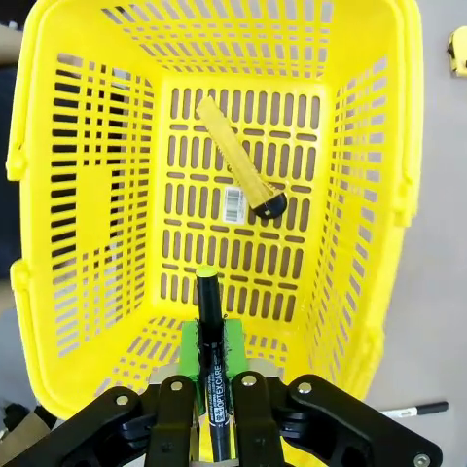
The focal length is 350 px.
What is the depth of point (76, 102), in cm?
26.5
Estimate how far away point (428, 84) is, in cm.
28.6
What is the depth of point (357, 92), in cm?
23.3
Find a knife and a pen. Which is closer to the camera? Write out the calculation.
Knife: at (240, 161), depth ≈ 35.0 cm
Pen: at (208, 305), depth ≈ 13.9 cm
Compare the depths: 13.9 < 35.0
Answer: pen
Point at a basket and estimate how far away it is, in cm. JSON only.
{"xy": [409, 146], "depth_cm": 15.2}
